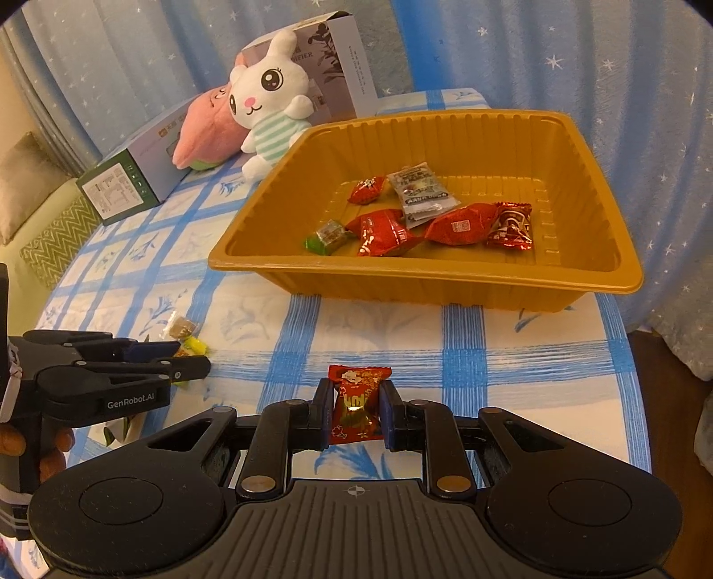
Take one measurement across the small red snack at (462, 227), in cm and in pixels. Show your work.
True span ≈ 2.8 cm
Edges: (456, 208), (468, 244)
Span in pixels = √((468 − 456)² + (244 − 208)²) = 38 px
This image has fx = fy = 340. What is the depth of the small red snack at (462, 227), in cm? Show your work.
Depth = focal length × true span / span in pixels = 340 × 2.8 / 38 = 25.1 cm
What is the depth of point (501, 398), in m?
0.181
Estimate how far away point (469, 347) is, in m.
0.208
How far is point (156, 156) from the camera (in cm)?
47.6
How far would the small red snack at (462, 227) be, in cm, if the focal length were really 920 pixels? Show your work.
Depth = focal length × true span / span in pixels = 920 × 2.8 / 38 = 67.8 cm
